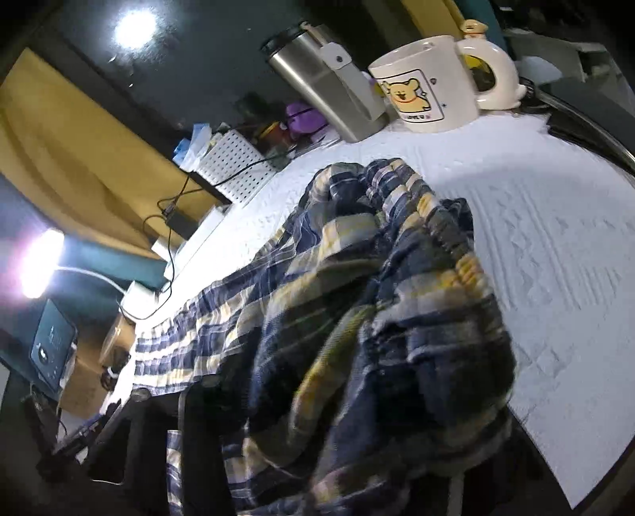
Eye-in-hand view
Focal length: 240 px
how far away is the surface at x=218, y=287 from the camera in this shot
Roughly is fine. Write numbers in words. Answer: Twenty-one centimetres.
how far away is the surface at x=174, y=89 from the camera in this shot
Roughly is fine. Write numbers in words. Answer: Thirty-four centimetres.
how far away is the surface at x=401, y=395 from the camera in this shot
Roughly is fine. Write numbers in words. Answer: Six centimetres.
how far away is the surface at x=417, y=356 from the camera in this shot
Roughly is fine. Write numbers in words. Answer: Six centimetres.
